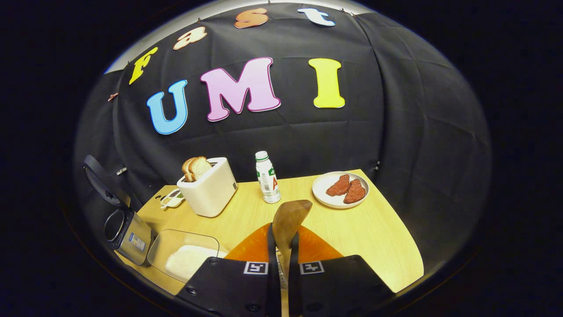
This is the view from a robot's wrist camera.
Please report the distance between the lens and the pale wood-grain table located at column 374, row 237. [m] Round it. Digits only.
0.25
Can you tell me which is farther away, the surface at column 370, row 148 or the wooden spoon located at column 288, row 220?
surface at column 370, row 148
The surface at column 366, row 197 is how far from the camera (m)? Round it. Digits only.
0.40
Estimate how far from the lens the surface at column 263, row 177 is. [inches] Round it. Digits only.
17
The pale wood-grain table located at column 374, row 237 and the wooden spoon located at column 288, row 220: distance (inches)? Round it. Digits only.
12
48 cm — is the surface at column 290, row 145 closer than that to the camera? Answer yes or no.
no
